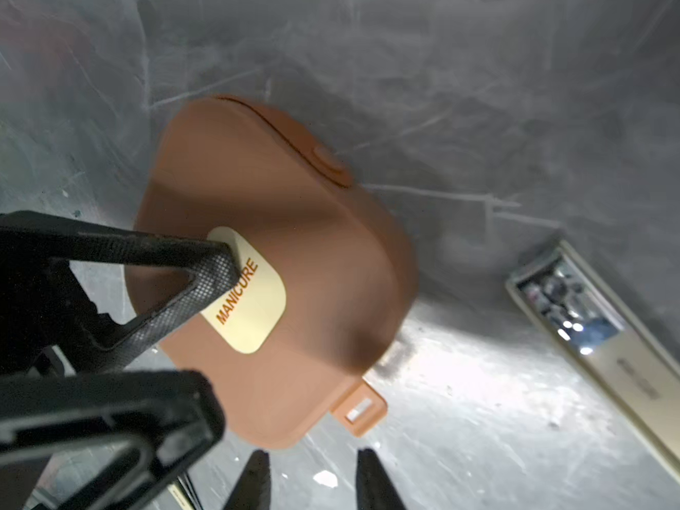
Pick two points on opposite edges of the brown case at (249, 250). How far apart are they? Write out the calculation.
Physical size ≈ 12.0 cm
Edges: (160, 144), (386, 413)
Size in the image = √((386 - 160)² + (413 - 144)²) = 351 px
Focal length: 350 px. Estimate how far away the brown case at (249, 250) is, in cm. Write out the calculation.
Distance from the camera = focal length × physical size / size in the image = 350 × 12.0 / 351 = 12.0 cm
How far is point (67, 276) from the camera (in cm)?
12.3
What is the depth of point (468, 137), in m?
0.10
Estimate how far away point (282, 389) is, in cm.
12.9
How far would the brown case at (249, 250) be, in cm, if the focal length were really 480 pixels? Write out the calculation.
Distance from the camera = focal length × physical size / size in the image = 480 × 12.0 / 351 = 16.4 cm
